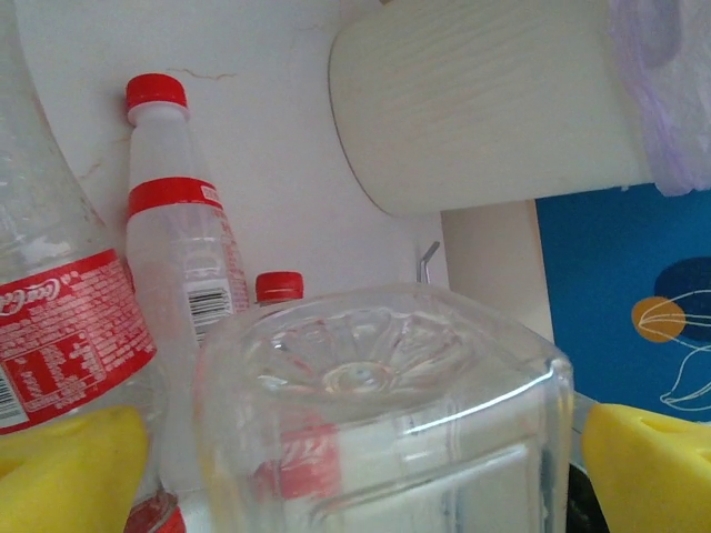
Operator: Hey, is the hand aimed at the bin at (489,100) to within about 50 millimeters?
Robot: No
Operator: Quick check: fingertips to the tall red-capped bottle at (178,244), along the approach axis, how far in mm? No need to be exact. Answer in a sentence.
Robot: In the pointing direction, the distance still to close between the jaws and the tall red-capped bottle at (178,244) is 115 millimeters.
Operator: sideways offset the tall red-capped bottle at (178,244) vs gripper
[mm] No need to be exact. Answer in a sentence.
Robot: The left/right displacement of the tall red-capped bottle at (178,244) relative to the tool tip is 84 millimeters left.
Operator: What's the remaining forward stroke to the bin at (489,100) in mm? No need to be exact. Answer in a sentence.
Robot: The approach depth from the fingertips to the bin at (489,100) is about 304 millimeters.
